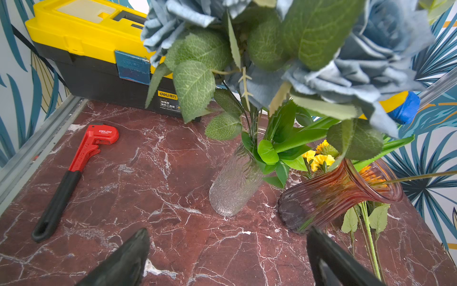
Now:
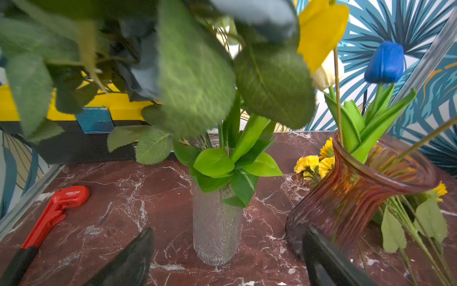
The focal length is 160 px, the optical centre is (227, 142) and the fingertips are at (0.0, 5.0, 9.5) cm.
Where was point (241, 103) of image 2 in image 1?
[296, 113]
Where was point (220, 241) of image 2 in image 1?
[236, 201]
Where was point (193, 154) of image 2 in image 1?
[247, 139]
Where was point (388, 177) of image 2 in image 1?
[372, 189]
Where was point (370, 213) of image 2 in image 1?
[347, 208]
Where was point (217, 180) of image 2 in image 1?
[268, 166]
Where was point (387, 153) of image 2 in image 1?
[375, 170]
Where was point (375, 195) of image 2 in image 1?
[357, 197]
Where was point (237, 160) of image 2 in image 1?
[279, 153]
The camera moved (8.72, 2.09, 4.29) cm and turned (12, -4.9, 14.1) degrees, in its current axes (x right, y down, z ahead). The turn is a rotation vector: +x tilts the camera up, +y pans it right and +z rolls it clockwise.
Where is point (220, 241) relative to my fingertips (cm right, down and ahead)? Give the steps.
In image 1: (236, 201)
Lens distortion: small
With the camera's turn undone = (236, 201) rotated by (-12, 4.9, -14.1) degrees = (272, 237)
Parallax in x = 272 - 220 = 52 px
Pixels from centre = 272 - 227 = 45 px
Depth = (focal length * move right - pixels from centre * move ahead) / parallax = (160 * 8.72 - 45 * 4.29) / 52 = (1395.2 - 193.05) / 52 = 1202.15 / 52 = 23.1 cm
Right of the camera ~ -1.1 cm
Down from the camera ~ 13.4 cm
Offset = (right, down, depth) - fingertips = (-1.1, 13.4, 23.1) - (0.0, 5.0, 9.5) = (-1.1, 8.4, 13.6) cm
Between the fingers? no
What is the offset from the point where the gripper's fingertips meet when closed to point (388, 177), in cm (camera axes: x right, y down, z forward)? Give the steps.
In image 1: (372, 189)
Lens distortion: small
With the camera's turn undone = (372, 189) rotated by (-12, 4.9, -14.1) degrees = (423, 188)
Parallax in x = 423 - 388 = 35 px
Pixels from centre = 423 - 227 = 196 px
Depth = (focal length * move right - pixels from centre * move ahead) / parallax = (160 * 8.72 - 196 * 4.29) / 35 = (1395.2 - 840.84) / 35 = 554.36 / 35 = 15.8 cm
Right of the camera ~ 15.9 cm
Down from the camera ~ 3.3 cm
Offset = (right, down, depth) - fingertips = (15.9, 3.3, 15.8) - (0.0, 5.0, 9.5) = (15.9, -1.7, 6.3) cm
Between the fingers? no
